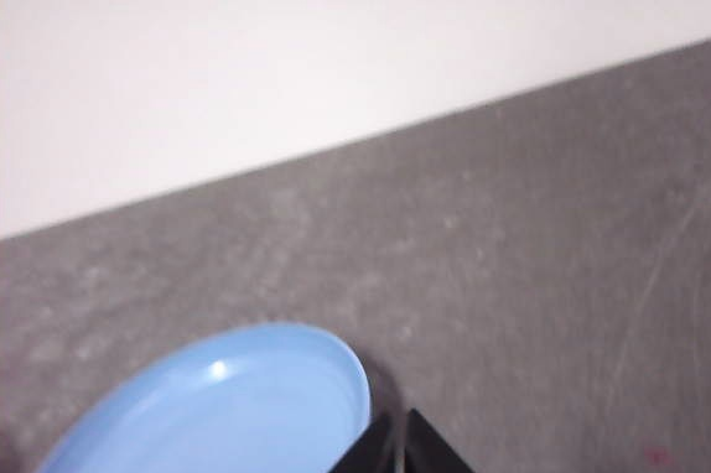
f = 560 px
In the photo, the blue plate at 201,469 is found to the left of the gripper.
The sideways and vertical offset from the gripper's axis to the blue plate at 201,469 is 111 millimeters left and 134 millimeters down.
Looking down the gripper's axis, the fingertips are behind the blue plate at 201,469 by 156 millimeters.
